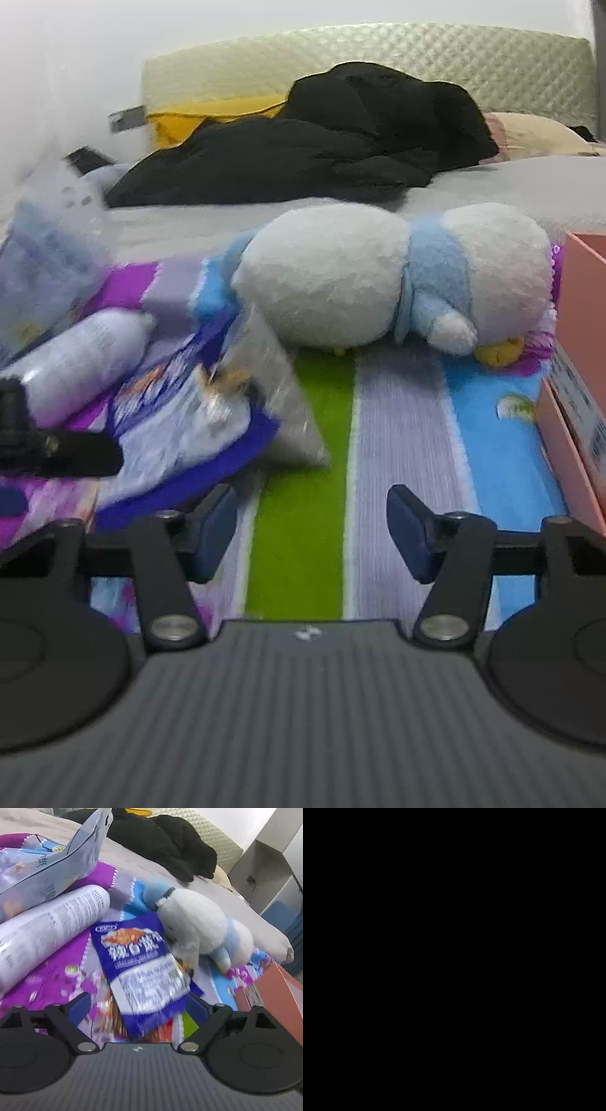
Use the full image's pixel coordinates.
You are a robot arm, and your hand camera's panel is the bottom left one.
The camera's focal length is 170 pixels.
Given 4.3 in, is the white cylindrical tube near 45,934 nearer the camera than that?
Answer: nope
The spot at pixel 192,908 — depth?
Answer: 11 in
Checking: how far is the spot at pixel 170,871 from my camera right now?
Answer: 20 in
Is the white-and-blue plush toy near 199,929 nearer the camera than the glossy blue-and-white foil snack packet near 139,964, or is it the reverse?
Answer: the glossy blue-and-white foil snack packet
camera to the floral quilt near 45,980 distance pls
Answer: 6 in
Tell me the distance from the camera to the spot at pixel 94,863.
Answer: 9 in
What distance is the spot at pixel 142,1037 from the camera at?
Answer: 7 in
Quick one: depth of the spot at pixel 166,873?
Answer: 19 in
